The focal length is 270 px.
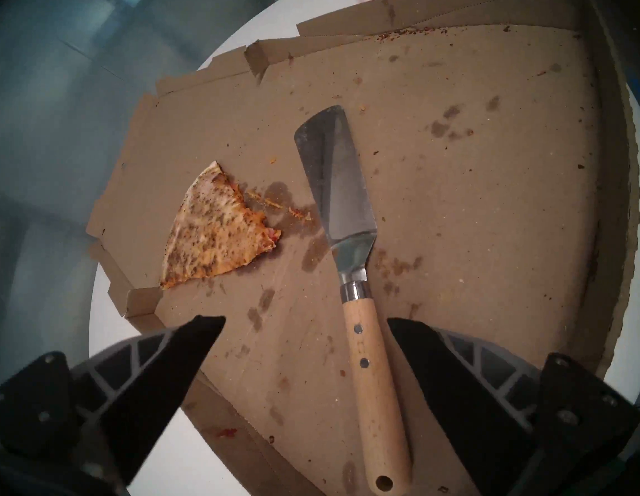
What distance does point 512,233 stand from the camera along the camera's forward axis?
0.16 m

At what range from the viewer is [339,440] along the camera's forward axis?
17.2 centimetres

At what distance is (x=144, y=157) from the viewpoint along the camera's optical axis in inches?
22.14

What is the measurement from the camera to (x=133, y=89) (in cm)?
71.2

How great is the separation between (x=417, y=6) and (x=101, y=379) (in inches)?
14.05

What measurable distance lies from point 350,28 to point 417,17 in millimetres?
82

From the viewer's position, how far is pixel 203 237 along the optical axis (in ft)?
1.01

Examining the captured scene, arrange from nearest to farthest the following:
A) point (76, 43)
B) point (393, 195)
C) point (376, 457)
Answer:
point (376, 457), point (393, 195), point (76, 43)

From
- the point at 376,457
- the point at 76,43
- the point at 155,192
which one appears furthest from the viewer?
the point at 76,43

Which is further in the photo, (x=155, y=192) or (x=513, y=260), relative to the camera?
(x=155, y=192)

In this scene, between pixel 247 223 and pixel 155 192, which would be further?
pixel 155 192

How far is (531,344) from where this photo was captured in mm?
134

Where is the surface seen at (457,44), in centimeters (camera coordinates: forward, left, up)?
(21.7, -12.6, 18.3)

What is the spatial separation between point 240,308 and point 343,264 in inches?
4.80

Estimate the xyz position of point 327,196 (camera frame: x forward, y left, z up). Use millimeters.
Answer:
(224, -7, 43)

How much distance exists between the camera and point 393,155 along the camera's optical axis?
22.0 cm

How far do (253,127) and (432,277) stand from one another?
0.30 metres

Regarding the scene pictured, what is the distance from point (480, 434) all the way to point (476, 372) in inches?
0.66

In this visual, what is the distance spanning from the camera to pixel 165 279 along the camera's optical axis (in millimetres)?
326

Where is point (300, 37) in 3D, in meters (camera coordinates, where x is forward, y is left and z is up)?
(0.325, 0.023, 0.275)

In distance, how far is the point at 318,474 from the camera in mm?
170

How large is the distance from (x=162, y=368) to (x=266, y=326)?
0.541 feet

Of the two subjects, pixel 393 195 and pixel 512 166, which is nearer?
pixel 512 166
